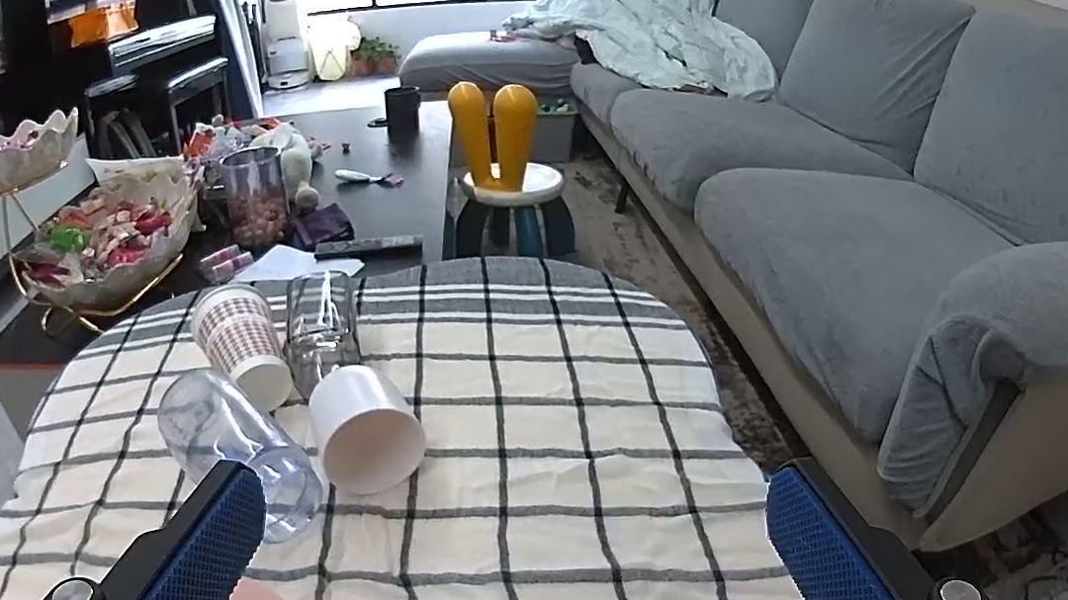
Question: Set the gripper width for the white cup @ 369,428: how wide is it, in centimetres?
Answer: 6.1 centimetres

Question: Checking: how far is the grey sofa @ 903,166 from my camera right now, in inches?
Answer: 50.9 inches

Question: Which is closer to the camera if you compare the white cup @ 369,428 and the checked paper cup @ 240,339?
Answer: The white cup

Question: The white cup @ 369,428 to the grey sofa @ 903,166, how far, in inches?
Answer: 58.2 inches

